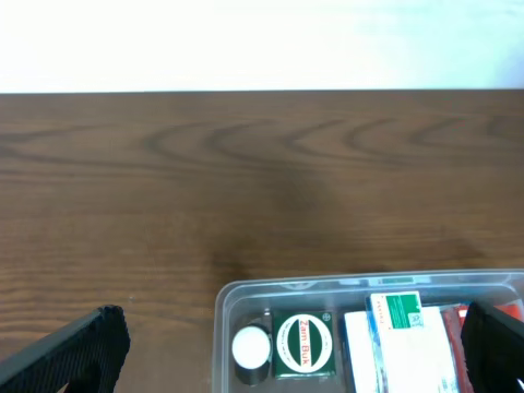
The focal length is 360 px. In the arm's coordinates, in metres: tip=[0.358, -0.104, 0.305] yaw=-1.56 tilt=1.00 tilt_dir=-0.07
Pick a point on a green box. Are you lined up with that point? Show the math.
Green box: pixel (304, 333)
Where the gripper would land if lowered straight down: (252, 379)
Error right in the picture ≈ 0.052 m
Error up in the picture ≈ 0.047 m
Picture right, in the arm's axes = (cos(yaw), sin(yaw)) = (cos(-1.56), sin(-1.56)) = (0.011, -1.000)
Picture up, in the arm's axes = (-sin(yaw), cos(yaw)) = (1.000, 0.011)
Move = error right * picture right + error up * picture up = 0.052 * (0.011, -1.000) + 0.047 * (1.000, 0.011) = (0.048, -0.051) m
Goal = tip + move = (0.358, -0.104) + (0.048, -0.051) = (0.406, -0.155) m
Distance to move = sqrt(0.048^2 + (-0.051)^2) = 0.070 m
Lined up (within 0.02 m)? 0.070 >= 0.02, so no
